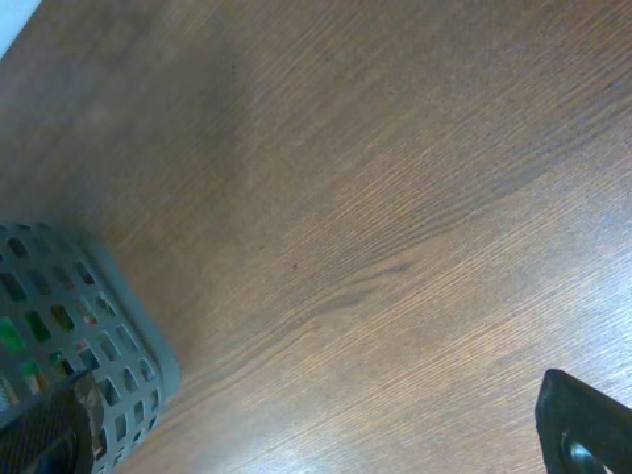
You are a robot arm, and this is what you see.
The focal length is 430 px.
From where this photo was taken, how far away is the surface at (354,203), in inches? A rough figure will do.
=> 14 inches.
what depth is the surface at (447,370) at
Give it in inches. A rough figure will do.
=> 13 inches.
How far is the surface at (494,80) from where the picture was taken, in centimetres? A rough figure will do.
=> 31 centimetres.
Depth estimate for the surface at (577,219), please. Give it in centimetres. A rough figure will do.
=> 30 centimetres.
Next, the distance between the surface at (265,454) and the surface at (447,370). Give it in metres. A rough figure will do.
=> 0.19 metres.
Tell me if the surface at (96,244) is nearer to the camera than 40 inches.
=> Yes.
